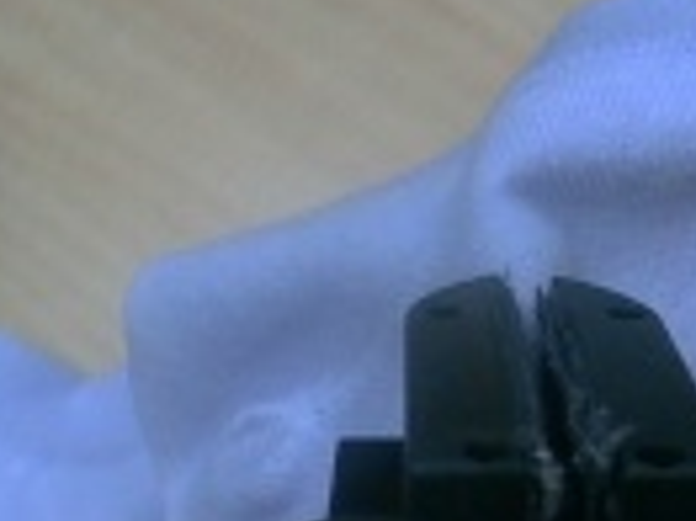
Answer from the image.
the point at [528, 497] or the point at [23, 61] nearer to camera
Tell me briefly.
Closer: the point at [528, 497]
what's the gap in depth from the point at [119, 300] to the point at [326, 7]
Tell me briefly.
About 5.2 cm further away.
Figure out whether the point at [512, 135] or the point at [241, 130] is nearer the camera. Answer in a sentence.
Pretty sure it's the point at [512, 135].
Can you measure the point at [23, 61] to the point at [316, 124]? Tell me briefly.
About 7.4 cm.
